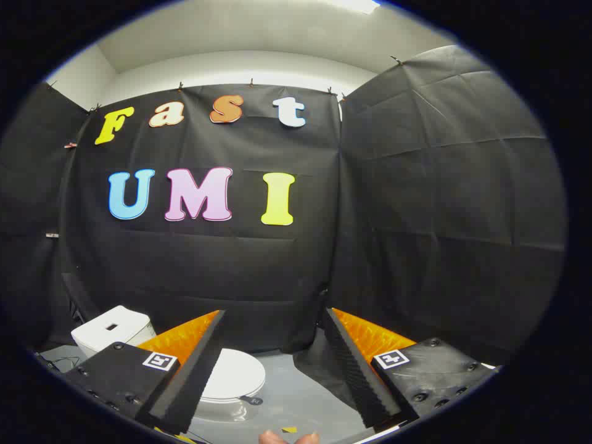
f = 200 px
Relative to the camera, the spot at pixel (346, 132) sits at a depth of 109.8 cm.
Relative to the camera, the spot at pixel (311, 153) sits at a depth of 110.2 cm.
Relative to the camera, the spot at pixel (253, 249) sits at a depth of 98.3 cm.
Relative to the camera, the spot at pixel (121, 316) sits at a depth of 49.3 cm.
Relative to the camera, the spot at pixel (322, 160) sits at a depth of 111.6 cm.
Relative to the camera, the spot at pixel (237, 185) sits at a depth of 99.2 cm.
